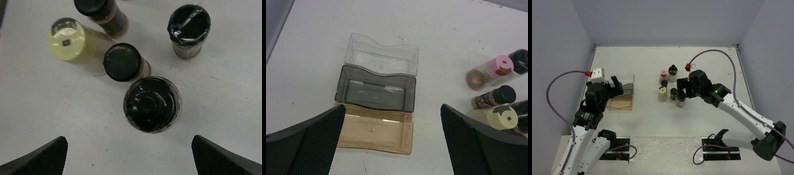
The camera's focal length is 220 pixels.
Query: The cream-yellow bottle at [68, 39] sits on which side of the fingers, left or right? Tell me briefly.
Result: Left, judging by the image.
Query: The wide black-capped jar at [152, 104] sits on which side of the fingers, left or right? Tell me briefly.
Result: Right, judging by the image.
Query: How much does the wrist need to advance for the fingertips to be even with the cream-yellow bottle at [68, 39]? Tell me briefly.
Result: 12.8 centimetres more.
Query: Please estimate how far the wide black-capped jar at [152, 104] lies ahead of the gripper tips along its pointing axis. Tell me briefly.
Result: Roughly 2.6 centimetres.
